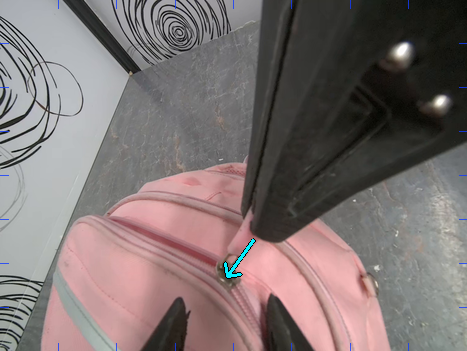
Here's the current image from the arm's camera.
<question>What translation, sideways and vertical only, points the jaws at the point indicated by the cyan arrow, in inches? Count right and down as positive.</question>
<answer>[0.1, -0.4]</answer>
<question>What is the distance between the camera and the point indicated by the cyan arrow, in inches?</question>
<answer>3.8</answer>
